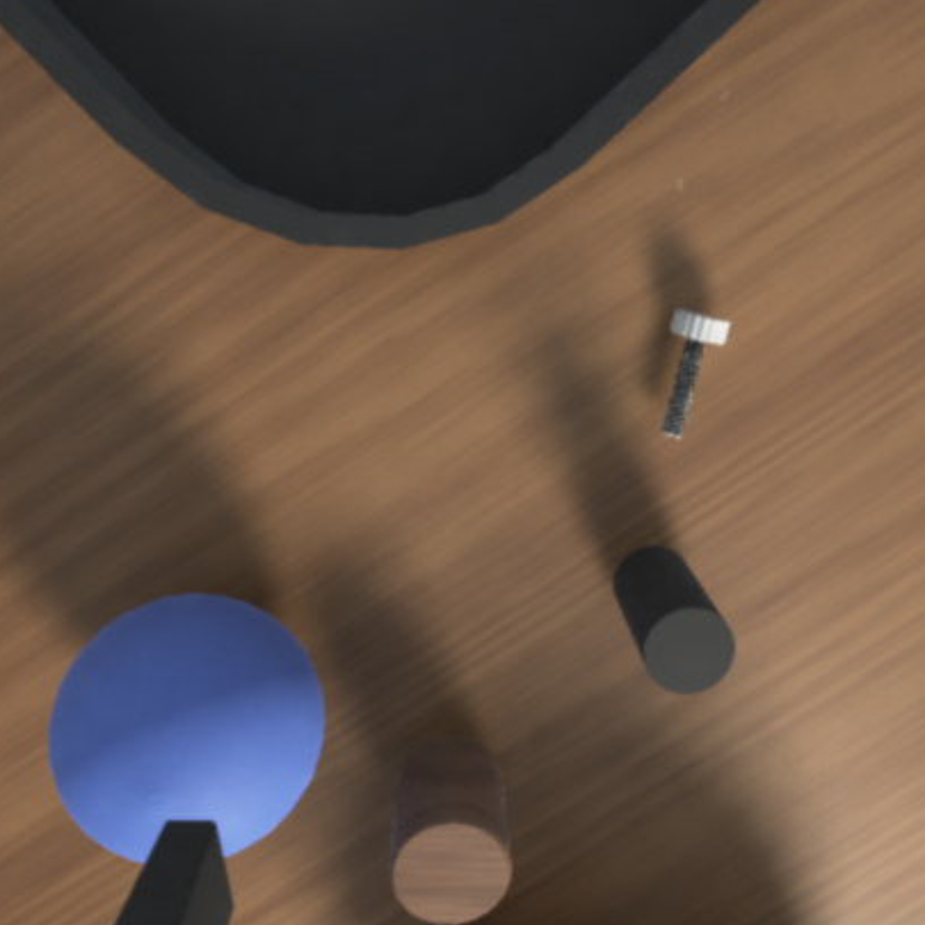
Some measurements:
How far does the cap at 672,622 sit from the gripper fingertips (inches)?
The cap at 672,622 is 2.0 inches away.

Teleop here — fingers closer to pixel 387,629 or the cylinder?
Go with the cylinder.

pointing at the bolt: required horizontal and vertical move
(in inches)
Move 0.6 inches right and 1.1 inches up to align with the bolt.

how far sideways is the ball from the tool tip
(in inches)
For the ball: 2.4 inches left.

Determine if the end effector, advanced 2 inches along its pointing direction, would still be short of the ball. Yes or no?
no

